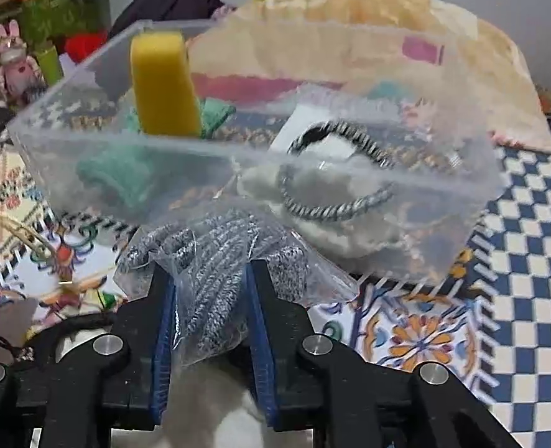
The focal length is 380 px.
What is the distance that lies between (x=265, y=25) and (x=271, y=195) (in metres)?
0.163

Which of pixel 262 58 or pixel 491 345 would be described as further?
pixel 262 58

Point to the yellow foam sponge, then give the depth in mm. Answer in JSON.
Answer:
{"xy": [165, 91], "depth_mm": 203}

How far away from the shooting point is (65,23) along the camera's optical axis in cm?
131.4

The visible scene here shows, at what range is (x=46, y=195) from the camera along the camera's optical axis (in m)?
0.223

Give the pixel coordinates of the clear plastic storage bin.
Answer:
(435,196)

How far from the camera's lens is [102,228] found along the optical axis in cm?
22.9

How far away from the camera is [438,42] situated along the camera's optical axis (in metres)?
0.231

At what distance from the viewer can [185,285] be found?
0.111 metres

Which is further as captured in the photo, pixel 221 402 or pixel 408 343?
pixel 408 343

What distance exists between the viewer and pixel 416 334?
0.576 ft

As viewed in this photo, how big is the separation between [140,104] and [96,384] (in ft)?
0.606

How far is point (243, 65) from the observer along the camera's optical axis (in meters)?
0.289

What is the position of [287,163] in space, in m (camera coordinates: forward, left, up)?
(0.151, -0.005, 0.023)

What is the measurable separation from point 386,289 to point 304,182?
78 millimetres

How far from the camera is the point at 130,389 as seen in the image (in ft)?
0.221

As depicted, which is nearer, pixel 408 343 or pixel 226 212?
pixel 226 212

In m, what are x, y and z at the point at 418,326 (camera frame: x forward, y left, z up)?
(0.179, -0.072, -0.052)

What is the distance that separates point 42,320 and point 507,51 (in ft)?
2.886
